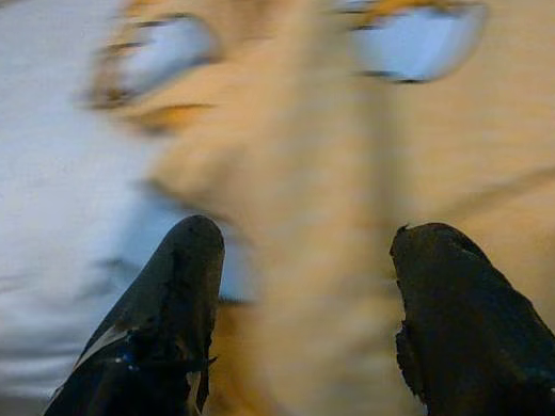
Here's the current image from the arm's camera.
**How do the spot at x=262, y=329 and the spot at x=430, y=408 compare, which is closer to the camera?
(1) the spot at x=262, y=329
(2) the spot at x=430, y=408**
(2) the spot at x=430, y=408

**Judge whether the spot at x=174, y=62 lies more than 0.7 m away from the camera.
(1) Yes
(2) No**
(2) No

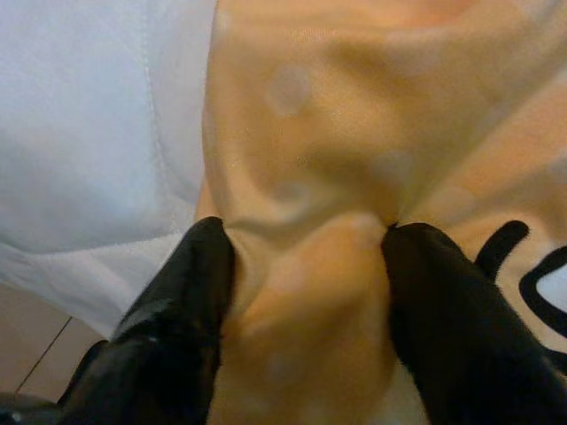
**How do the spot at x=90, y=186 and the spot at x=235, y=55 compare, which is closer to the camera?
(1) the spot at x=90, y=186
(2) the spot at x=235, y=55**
(2) the spot at x=235, y=55

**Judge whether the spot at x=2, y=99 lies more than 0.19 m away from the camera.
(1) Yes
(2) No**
(2) No

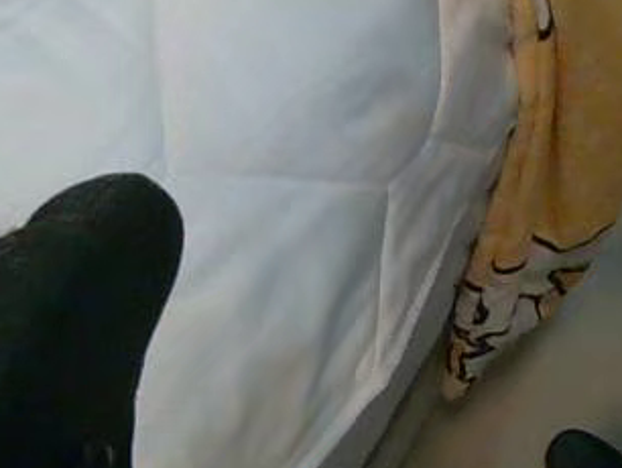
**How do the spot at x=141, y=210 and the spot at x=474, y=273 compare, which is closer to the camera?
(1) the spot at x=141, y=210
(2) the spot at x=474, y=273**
(1) the spot at x=141, y=210

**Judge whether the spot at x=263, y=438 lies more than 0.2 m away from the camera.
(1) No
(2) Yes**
(2) Yes

